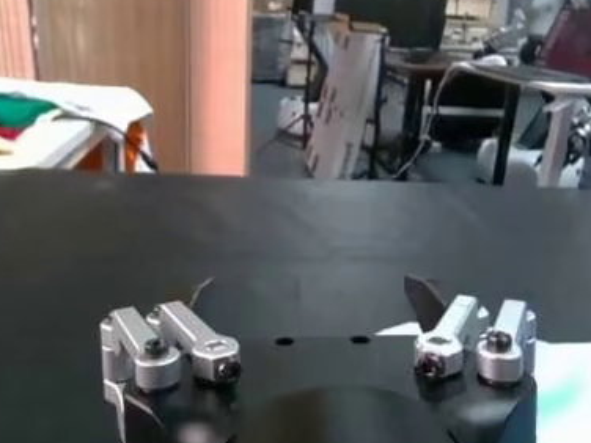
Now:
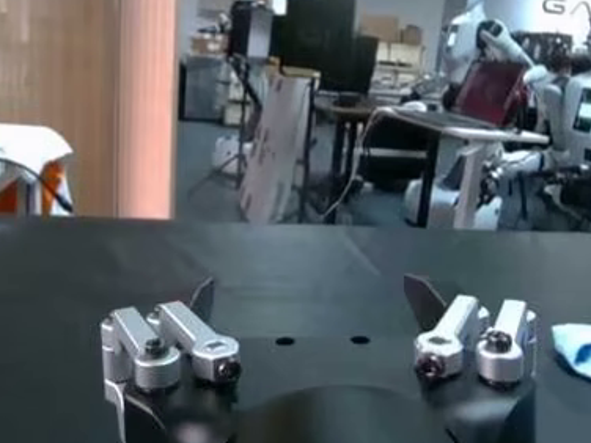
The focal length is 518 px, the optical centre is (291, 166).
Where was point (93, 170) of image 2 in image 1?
[167, 129]
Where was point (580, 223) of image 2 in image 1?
out of view
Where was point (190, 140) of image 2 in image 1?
[257, 101]
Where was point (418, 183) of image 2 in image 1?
[493, 142]
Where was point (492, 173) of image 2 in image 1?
[579, 130]
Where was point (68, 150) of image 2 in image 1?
[149, 109]
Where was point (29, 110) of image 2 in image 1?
[105, 73]
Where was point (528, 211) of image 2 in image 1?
out of view
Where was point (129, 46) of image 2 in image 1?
[200, 5]
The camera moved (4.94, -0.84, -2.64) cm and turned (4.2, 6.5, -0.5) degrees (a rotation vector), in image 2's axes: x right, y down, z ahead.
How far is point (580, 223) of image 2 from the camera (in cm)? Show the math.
Match in image 1: out of view, so can't triangulate
Depth: about 212.2 cm
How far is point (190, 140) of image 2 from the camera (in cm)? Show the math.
Match in image 1: (257, 101)
Lens distortion: small
Without the rotation = (257, 101) rotated by (-4.2, -6.5, 0.5) degrees = (198, 138)
Shift in x = 198 - 190 = 8 px, too small to triangulate
Depth: about 493.8 cm
